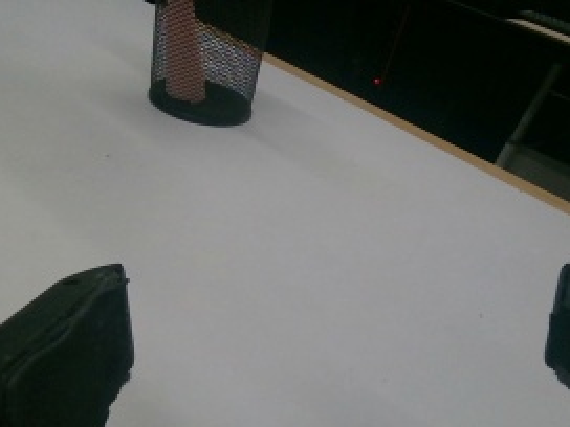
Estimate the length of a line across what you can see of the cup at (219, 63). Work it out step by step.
Real size ≈ 8.1 cm
Edges: (151, 63), (260, 63)
Apparent size = 260 - 151 = 109 px
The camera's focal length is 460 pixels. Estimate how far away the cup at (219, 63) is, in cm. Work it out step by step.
Depth = focal length * real size / apparent size = 460 * 8.1 / 109 = 34.2 cm
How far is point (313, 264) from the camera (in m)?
0.24
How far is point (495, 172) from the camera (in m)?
0.50
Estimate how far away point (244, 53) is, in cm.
32.6
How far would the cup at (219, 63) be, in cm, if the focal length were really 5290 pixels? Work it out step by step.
Depth = focal length * real size / apparent size = 5290 * 8.1 / 109 = 393.1 cm
